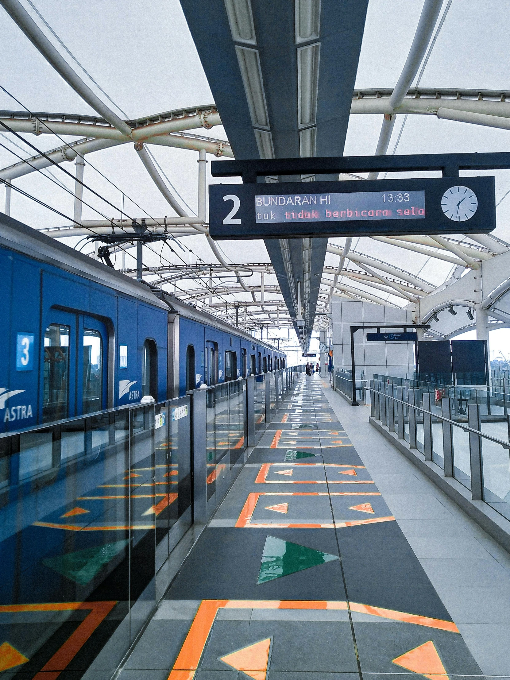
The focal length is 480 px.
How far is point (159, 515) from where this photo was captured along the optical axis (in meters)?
4.12

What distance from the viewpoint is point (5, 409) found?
3906mm

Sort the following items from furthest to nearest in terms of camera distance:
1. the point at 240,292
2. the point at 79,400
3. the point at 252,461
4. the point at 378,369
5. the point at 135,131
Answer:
1. the point at 240,292
2. the point at 378,369
3. the point at 135,131
4. the point at 252,461
5. the point at 79,400

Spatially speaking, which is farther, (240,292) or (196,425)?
(240,292)

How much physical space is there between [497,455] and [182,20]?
29.0 feet

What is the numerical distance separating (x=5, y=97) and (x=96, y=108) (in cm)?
315

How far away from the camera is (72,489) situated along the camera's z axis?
2.42 meters

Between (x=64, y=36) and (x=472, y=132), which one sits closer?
(x=64, y=36)

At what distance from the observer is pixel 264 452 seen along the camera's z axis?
9.84 meters

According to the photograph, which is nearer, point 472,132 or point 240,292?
point 472,132

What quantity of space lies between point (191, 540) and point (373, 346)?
99.8 ft

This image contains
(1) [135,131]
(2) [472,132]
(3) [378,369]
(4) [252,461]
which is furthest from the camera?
(3) [378,369]

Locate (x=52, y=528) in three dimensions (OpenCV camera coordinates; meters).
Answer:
(-0.95, 0.88, 2.25)

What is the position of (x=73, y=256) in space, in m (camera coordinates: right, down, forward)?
(-2.04, -0.94, 5.39)

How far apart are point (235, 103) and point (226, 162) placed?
2.12 feet

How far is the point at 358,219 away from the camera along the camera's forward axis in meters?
5.31

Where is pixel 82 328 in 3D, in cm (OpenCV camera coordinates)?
(-199, -14, 555)

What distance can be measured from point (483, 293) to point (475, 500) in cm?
1922

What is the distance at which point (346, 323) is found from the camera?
34125 mm

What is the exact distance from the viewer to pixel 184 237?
25219 millimetres

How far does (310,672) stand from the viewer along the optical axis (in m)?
2.76

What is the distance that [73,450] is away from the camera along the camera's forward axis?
7.93 ft

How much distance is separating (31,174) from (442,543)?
16.9 metres
